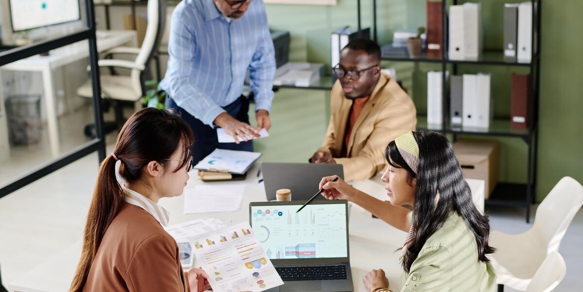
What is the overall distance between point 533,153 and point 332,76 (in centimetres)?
133

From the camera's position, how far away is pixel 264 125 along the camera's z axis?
3.26 m

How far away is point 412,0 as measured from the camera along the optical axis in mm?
4180

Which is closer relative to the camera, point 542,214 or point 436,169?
point 436,169

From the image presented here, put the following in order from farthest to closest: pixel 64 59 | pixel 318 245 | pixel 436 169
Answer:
pixel 64 59 > pixel 318 245 > pixel 436 169

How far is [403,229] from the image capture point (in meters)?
2.31

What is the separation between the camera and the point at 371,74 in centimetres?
300

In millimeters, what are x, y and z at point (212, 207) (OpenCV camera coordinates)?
(-307, 239, 2609)

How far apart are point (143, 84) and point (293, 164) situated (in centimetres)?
294

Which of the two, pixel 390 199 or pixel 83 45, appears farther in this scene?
pixel 83 45

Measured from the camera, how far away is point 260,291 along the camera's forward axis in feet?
6.29

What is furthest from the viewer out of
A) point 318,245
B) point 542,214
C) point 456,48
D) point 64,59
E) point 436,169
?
point 64,59

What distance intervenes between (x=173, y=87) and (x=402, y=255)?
5.47ft

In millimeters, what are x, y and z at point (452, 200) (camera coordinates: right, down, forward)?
(432, 145, 1799)

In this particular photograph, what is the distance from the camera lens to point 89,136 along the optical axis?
18.9 feet

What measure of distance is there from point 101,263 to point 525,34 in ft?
9.69

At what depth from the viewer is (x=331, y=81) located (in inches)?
169

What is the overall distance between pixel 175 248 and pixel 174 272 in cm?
6

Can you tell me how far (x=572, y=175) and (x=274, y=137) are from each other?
195 centimetres

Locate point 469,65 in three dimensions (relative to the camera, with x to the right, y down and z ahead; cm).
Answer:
(110, -50, 417)

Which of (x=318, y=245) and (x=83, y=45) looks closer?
(x=318, y=245)

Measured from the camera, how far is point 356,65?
9.77 ft

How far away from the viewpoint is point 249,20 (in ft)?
11.0
